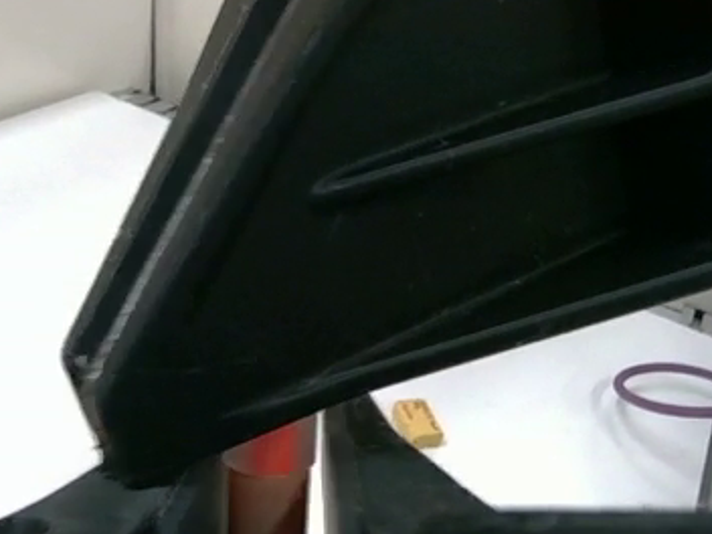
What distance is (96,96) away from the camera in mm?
863

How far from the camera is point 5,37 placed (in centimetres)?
74.5

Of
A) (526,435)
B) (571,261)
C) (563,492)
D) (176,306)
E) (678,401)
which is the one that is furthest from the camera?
(678,401)

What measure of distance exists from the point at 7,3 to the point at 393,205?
0.763 m

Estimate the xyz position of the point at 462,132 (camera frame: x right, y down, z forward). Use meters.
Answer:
(0.012, -0.015, 0.089)

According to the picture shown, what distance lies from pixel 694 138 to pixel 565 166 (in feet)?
0.050

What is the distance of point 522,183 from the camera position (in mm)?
93

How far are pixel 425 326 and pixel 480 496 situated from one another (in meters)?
0.020

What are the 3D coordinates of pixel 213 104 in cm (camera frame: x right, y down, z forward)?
(-1.7, -2.0, 9.5)

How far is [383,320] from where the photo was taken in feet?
0.295

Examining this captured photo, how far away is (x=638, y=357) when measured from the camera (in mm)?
629

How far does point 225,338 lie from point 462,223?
3.0 cm

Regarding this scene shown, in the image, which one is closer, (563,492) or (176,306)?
(176,306)

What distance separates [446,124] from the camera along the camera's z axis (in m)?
0.088

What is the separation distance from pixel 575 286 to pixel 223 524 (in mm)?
52

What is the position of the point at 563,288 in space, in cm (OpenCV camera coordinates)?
(2.5, 0.3, 9.5)

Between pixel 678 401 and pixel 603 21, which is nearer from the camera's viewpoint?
pixel 603 21

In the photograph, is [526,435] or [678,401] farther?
[678,401]

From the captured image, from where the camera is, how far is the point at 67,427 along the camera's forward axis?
454mm

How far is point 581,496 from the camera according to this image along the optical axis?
489 millimetres

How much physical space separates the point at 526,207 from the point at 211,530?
55mm

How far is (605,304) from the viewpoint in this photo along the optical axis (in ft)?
0.306

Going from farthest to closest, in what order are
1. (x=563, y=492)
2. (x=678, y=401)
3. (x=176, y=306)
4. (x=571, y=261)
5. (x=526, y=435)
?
(x=678, y=401) → (x=526, y=435) → (x=563, y=492) → (x=571, y=261) → (x=176, y=306)
